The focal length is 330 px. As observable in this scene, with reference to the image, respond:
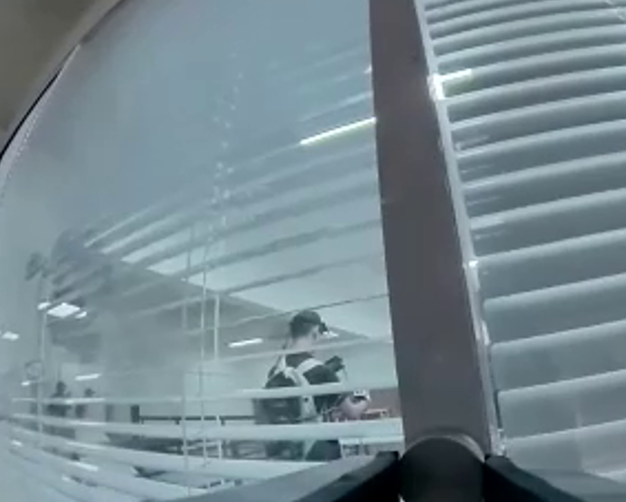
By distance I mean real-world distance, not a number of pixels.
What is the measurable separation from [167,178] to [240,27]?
19.8 centimetres

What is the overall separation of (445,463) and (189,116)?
0.36m

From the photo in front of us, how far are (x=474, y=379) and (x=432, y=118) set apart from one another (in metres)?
0.13

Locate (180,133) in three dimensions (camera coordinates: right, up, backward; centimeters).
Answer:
(-13.0, 11.1, -33.0)

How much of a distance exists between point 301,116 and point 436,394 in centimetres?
20.7

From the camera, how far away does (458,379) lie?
0.11 meters

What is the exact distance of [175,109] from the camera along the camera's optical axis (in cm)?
35.9

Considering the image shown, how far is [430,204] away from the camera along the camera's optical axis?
0.464 ft

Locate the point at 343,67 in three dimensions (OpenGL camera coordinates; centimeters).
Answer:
(1.6, 13.7, -24.1)

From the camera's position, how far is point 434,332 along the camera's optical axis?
0.390ft

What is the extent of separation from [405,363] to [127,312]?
0.863 feet

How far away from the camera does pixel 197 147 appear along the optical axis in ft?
0.99

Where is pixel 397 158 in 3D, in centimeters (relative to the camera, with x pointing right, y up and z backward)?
(3.9, 4.7, -16.1)

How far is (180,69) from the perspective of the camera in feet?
1.32

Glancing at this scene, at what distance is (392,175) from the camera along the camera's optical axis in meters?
0.16

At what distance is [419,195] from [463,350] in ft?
0.24

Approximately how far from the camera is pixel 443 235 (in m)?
0.13

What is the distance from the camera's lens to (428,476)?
0.313 ft
